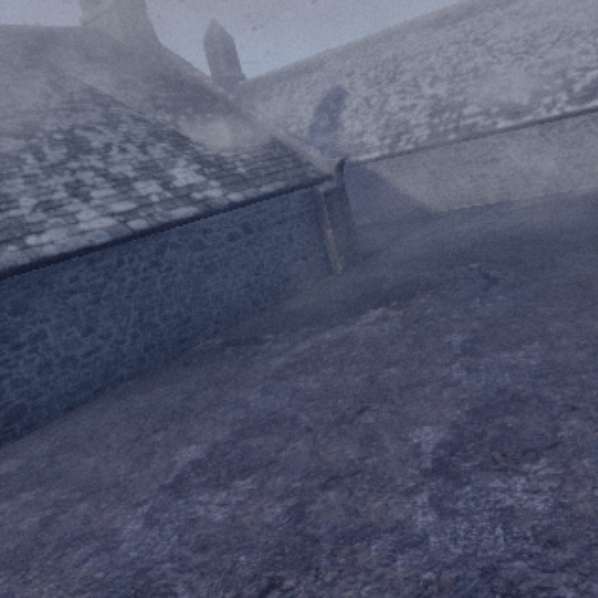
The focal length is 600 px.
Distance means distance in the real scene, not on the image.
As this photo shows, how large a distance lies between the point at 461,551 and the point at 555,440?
193 cm

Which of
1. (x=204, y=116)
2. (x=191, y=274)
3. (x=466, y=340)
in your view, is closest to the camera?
(x=466, y=340)

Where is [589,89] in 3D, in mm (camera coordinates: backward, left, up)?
(-21354, -10736, 7738)

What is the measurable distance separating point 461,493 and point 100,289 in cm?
870

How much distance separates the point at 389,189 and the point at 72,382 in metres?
18.7

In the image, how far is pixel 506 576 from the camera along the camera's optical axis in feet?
15.3

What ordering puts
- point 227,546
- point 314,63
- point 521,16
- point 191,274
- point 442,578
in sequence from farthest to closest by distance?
point 314,63 > point 521,16 > point 191,274 > point 227,546 > point 442,578

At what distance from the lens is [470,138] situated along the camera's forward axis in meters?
23.9

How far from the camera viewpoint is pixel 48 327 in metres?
11.4

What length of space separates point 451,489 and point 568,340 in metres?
3.94

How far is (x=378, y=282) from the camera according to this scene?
51.4 ft

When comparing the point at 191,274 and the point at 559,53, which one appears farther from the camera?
the point at 559,53

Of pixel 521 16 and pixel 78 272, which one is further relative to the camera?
pixel 521 16

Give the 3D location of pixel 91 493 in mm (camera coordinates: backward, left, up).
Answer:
(-8066, 2648, -2492)

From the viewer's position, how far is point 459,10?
28602mm

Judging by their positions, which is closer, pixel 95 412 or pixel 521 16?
pixel 95 412

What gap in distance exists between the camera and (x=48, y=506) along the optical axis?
803 cm

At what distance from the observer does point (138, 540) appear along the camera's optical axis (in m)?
6.65

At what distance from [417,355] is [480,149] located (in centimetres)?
1679

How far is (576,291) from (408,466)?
610 centimetres

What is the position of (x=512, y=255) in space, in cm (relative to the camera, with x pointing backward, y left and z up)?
(-1475, -537, 111)

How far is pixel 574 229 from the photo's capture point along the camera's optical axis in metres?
15.9

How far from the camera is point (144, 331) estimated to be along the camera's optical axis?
42.7ft
